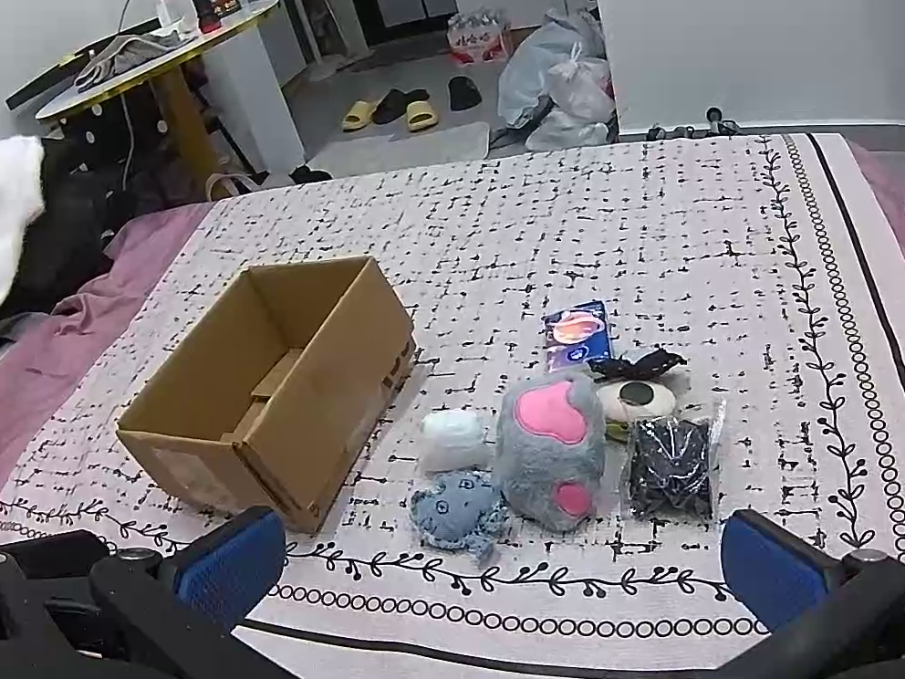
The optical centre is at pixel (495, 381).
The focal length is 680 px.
(1) Please state where the small blue plush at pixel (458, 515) is relative to the camera as three numbers (x, y, z) in inches, using axes x right, y down, z forward.
Solution: -1.1, 4.4, 17.4
